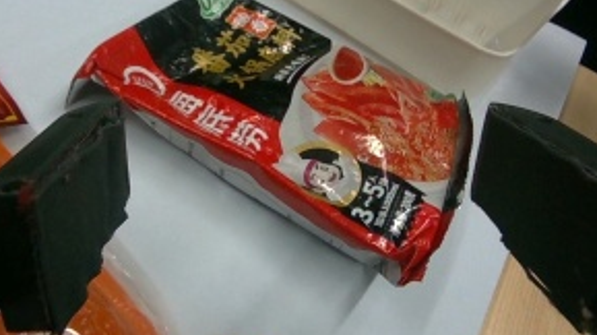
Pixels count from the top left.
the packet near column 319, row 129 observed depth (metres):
0.230
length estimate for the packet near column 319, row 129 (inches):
7.7
